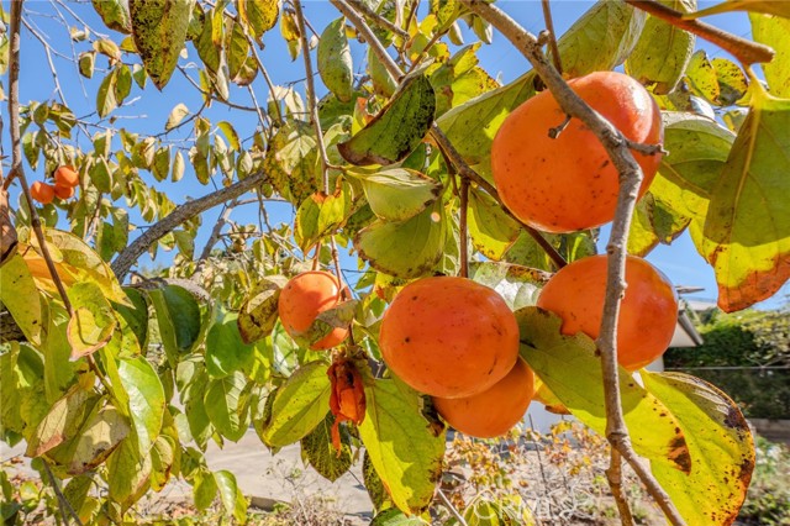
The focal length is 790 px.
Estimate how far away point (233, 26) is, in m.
0.74
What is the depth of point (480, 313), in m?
0.40
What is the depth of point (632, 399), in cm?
35.4
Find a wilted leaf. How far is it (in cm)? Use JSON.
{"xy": [752, 209], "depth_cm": 38.9}
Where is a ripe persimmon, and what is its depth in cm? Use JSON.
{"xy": [572, 156], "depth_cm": 36.6}
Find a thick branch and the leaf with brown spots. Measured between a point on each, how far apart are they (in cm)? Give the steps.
Thick branch: pixel (179, 220), depth ≈ 135.1 cm
Leaf with brown spots: pixel (590, 389), depth ≈ 37.4 cm
Difference in the image plane ≈ 47.9 cm
Depth difference = 135.1 − 37.4 = 97.7 cm
Total distance = √(difference in the image plane² + depth difference²) = √(47.9² + 97.7²) = 108.8 cm
